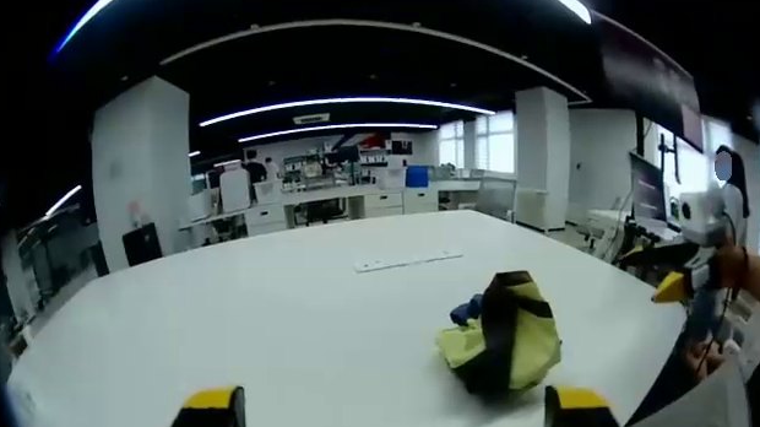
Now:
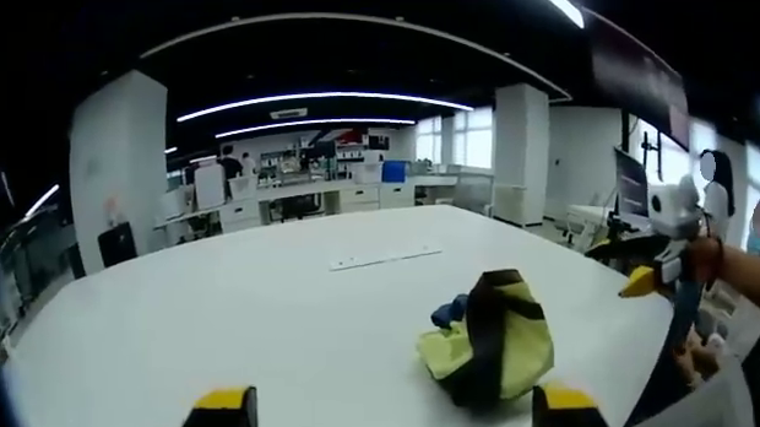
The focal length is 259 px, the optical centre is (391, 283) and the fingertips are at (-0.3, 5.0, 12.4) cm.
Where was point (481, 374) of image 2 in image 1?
[493, 366]
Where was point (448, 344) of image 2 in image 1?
[463, 337]
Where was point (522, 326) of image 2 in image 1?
[531, 323]
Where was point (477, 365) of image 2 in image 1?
[489, 356]
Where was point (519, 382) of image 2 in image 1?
[526, 374]
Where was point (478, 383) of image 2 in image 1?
[490, 374]
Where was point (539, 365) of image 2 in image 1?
[546, 358]
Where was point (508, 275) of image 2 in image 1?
[518, 276]
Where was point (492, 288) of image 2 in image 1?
[504, 288]
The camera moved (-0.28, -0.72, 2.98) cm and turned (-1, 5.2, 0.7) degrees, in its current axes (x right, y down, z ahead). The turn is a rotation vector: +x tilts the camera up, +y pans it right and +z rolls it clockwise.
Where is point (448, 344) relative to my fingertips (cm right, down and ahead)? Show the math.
In image 1: (463, 337)
Lens distortion: too large to triangulate
Depth by eye: about 27.7 cm
Right of the camera: about 6.3 cm
Down from the camera: about 6.8 cm
Offset = (right, down, depth) - fingertips = (6.3, 6.8, 27.7) - (-0.3, 5.0, 12.4) = (6.6, 1.8, 15.3) cm
If I closed now, would that point be between the fingertips? no
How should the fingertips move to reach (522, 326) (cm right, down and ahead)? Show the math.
In image 1: (531, 323)
Lens distortion: too large to triangulate
Depth by eye: about 23.9 cm
Right of the camera: about 13.6 cm
Down from the camera: about 4.5 cm
Offset = (right, down, depth) - fingertips = (13.6, 4.5, 23.9) - (-0.3, 5.0, 12.4) = (13.9, -0.5, 11.5) cm
If I closed now, would that point be between the fingertips? no
